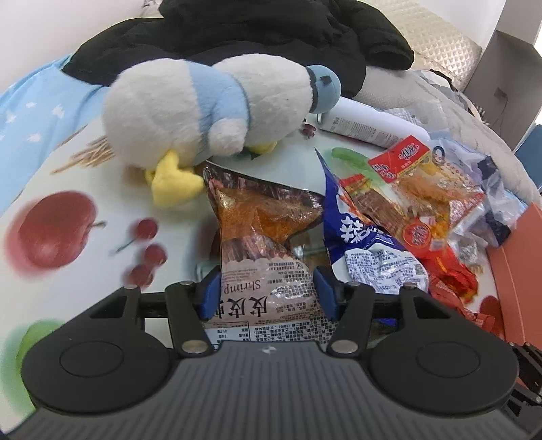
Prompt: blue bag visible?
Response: yes

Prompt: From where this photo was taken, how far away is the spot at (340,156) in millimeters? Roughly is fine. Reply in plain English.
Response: In camera coordinates, the spot at (340,156) has a depth of 329 millimeters.

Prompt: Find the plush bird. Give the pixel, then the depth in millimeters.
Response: (190,112), 162 millimeters

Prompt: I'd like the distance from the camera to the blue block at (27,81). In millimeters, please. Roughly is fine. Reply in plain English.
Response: There isn't a blue block in this view.

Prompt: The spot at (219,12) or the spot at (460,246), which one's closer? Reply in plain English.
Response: Comparing the spot at (460,246) and the spot at (219,12), the smaller distance from the camera belongs to the spot at (460,246).

